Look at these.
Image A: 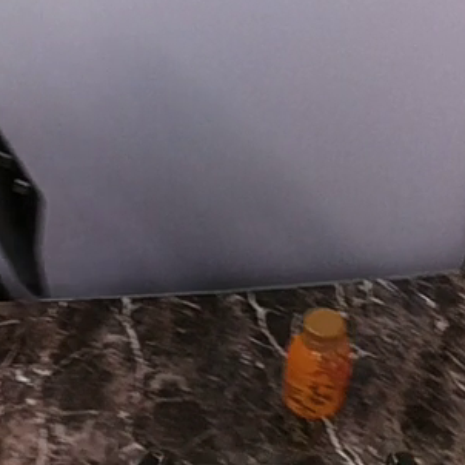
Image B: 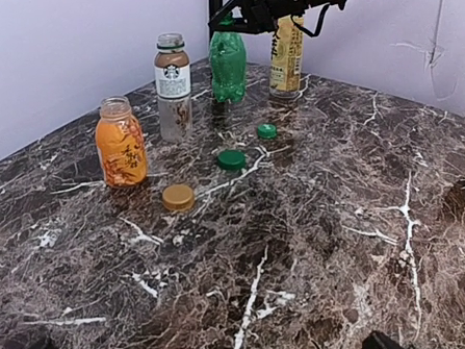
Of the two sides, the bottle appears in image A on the right.
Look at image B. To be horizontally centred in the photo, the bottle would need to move right.
